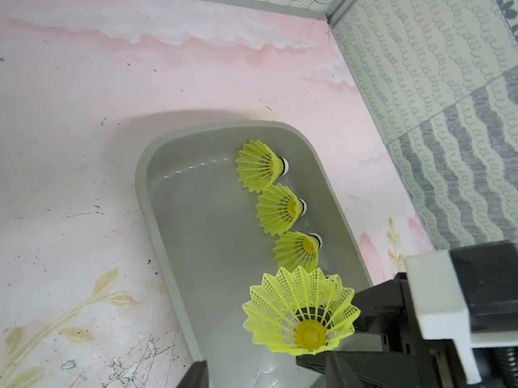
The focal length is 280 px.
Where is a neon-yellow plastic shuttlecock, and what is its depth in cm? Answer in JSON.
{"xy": [300, 310], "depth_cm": 19.3}
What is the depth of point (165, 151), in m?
0.287
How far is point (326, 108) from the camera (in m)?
0.561
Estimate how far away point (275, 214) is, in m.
0.384
